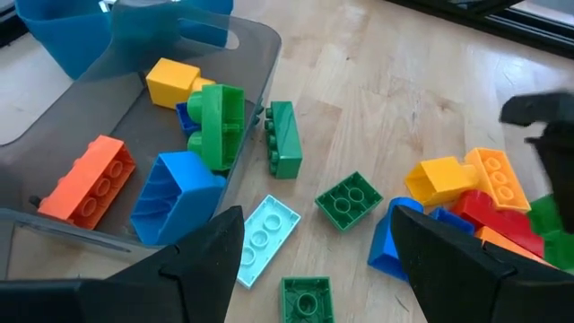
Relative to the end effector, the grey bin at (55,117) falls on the left.
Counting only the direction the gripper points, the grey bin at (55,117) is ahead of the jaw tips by 10.0 centimetres.
